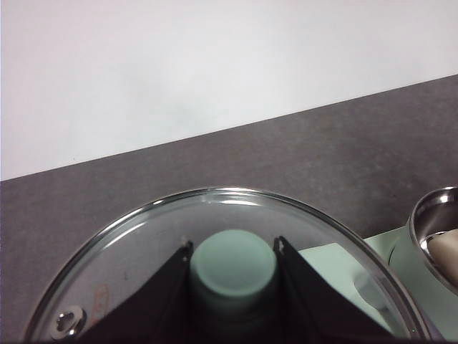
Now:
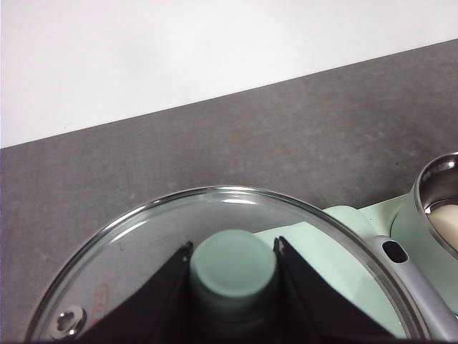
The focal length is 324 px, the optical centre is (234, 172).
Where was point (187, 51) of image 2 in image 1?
[192, 88]
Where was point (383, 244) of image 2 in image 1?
hidden
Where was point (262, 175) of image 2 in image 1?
hidden
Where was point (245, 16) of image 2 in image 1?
[248, 57]
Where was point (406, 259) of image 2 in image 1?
hidden
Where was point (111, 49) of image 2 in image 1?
[122, 86]
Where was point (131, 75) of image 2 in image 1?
[139, 110]
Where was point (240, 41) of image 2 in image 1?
[243, 79]
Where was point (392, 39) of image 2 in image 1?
[387, 76]
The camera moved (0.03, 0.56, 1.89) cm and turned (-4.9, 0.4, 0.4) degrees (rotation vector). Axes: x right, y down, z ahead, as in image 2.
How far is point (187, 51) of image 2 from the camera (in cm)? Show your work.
Same point in image 1: (192, 88)
Lens distortion: small
Without the rotation = (192, 88) rotated by (4.9, -0.4, -0.4) degrees = (188, 58)
Disparity in y = 58 - 51 = 7 px, too small to triangulate
Depth by eye ≈ 60.1 cm
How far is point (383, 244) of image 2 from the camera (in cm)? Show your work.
Same point in image 1: hidden, so can't triangulate
Depth by eye ≈ 31.2 cm
